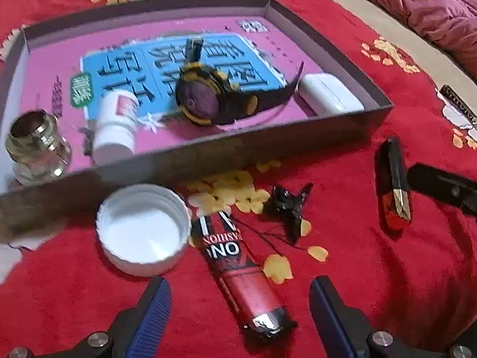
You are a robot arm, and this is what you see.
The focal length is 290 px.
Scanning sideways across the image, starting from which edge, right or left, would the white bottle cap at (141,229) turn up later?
right
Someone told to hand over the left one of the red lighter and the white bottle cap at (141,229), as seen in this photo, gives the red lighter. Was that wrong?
yes
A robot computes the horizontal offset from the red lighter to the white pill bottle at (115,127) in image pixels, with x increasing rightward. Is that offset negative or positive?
negative
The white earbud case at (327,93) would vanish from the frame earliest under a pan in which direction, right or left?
left
